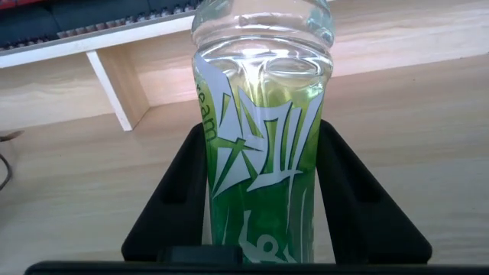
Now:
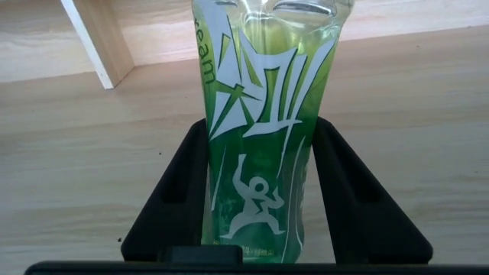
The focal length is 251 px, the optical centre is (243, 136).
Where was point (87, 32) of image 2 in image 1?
[109, 81]
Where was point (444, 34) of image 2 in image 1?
[438, 66]
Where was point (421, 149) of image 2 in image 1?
[420, 185]
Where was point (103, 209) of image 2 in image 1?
hidden
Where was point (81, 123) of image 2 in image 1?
[104, 166]
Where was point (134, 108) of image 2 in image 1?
[152, 149]
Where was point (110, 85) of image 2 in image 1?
[129, 128]
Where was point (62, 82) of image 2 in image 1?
[84, 125]
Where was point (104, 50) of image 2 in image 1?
[123, 96]
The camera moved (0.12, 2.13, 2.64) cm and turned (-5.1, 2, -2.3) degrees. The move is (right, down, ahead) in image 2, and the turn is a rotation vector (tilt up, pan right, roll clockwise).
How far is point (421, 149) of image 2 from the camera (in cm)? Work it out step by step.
In image 1: (420, 185)
Lens distortion: small
Corrected for the turn = (420, 185) rotated by (5.1, -2, 2.3) degrees = (403, 168)
Parallax in y = 168 − 149 = 19 px
Pixels from centre = 168 − 136 = 32 px
Depth = (focal length × move down − pixels from centre × move ahead) / parallax = (251 × 2.13 − 32 × 2.64) / 19 = (534.63 − 84.48) / 19 = 450.15 / 19 = 23.7 cm
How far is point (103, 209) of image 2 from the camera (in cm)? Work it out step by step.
In image 1: hidden, so can't triangulate
Estimated depth ≈ 21.8 cm
